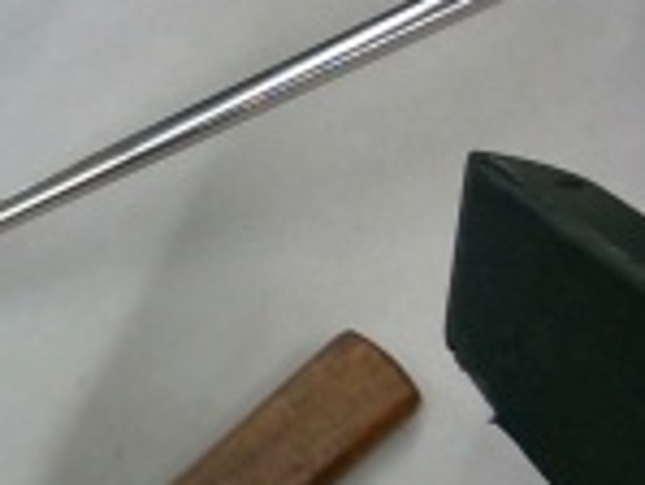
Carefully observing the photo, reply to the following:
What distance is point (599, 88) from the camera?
0.628 feet

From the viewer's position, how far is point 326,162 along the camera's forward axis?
178mm

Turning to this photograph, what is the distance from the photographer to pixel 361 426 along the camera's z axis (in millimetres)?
150

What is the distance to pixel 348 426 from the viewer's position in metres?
0.149

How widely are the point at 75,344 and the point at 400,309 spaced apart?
0.181 ft

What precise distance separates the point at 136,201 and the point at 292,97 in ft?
0.117

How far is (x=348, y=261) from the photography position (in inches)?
6.70

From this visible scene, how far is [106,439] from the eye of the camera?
15.2cm

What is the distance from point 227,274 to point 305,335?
0.017 metres

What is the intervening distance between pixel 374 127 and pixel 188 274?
0.046 metres

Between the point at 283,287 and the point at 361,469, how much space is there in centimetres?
3.2

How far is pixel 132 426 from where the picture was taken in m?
0.154

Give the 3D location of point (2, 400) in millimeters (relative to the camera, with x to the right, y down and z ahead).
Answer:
(-53, 27, 152)

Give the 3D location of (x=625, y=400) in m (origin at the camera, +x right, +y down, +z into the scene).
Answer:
(0.023, 0.012, 0.084)

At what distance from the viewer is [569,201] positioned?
9.3 cm

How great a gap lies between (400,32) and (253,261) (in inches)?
1.97

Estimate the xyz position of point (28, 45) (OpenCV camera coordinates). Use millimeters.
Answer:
(-58, -39, 179)

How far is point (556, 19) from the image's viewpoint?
19.7cm
